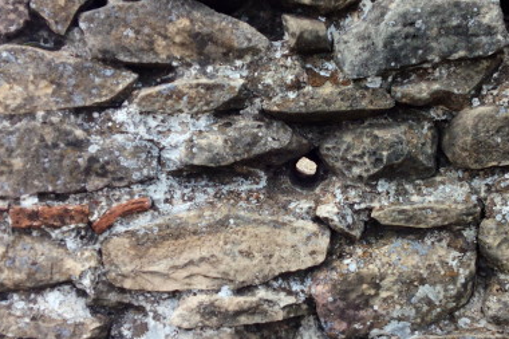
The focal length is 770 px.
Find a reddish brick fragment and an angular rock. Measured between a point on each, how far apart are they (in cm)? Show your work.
Reddish brick fragment: at (48, 216), depth ≈ 113.0 cm
Angular rock: at (212, 249), depth ≈ 112.9 cm
Gap in the image plane ≈ 24.6 cm
Depth gap = 113.0 − 112.9 = 0.1 cm
Straight-line distance = √(gap in the image plane² + depth gap²) = √(24.6² + 0.1²) = 24.6 cm
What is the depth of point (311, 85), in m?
1.130
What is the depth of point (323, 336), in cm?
114.2
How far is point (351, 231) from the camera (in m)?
1.132
